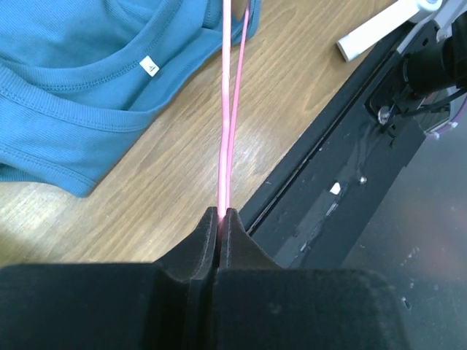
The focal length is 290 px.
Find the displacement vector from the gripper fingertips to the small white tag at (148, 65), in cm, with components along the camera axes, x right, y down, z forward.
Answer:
(-7.7, -12.7, 12.3)
